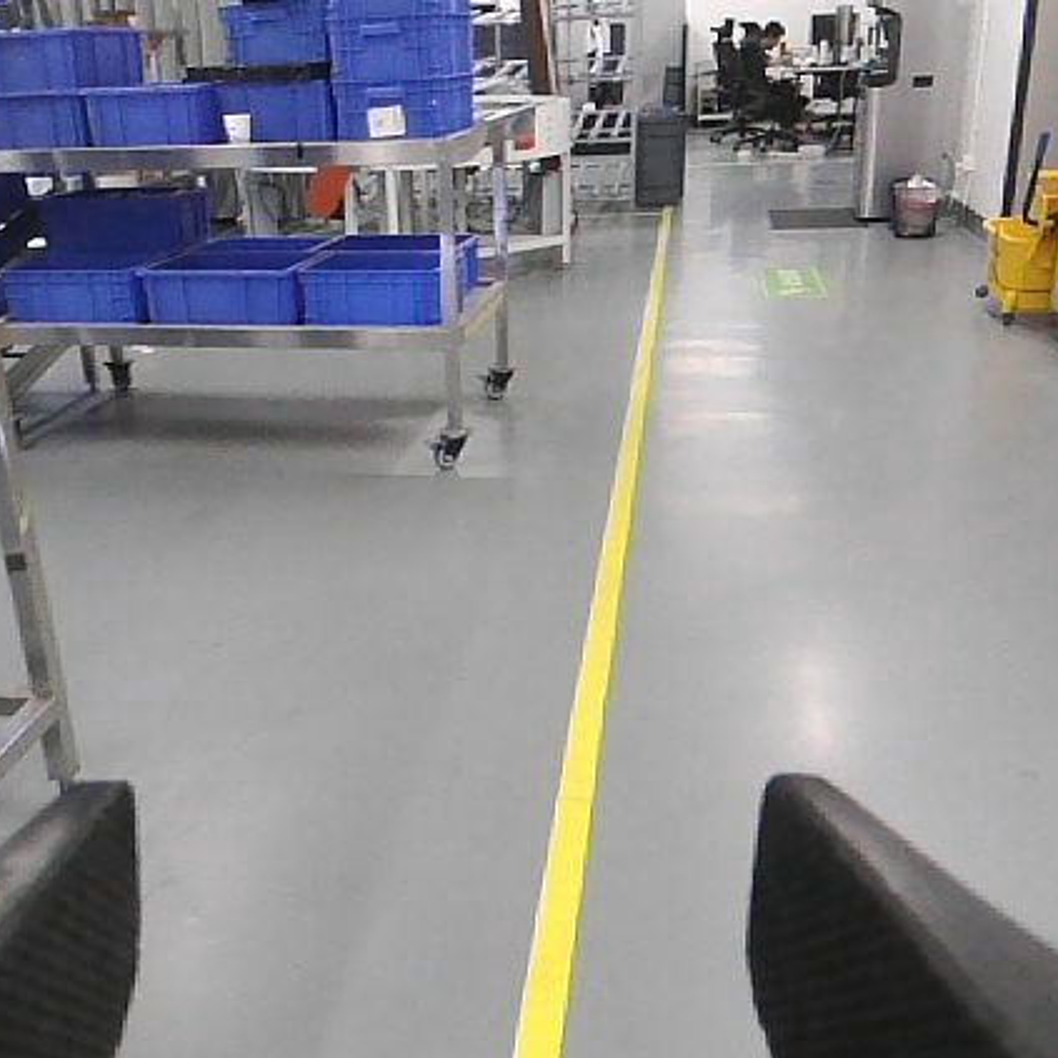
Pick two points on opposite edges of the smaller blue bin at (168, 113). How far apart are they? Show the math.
True size ≈ 37.5 cm
Opposite edges: (88, 113), (218, 113)
Size in the image = 218 - 88 = 130 px
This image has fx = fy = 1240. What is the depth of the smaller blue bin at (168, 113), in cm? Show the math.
Distance = focal length × true size / size in the image = 1240 × 37.5 / 130 = 357.7 cm
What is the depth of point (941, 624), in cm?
248.7
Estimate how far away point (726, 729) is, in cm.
215.2
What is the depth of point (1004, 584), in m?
2.645
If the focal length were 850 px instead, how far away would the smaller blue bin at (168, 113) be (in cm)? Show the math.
Distance = focal length × true size / size in the image = 850 × 37.5 / 130 = 245.2 cm
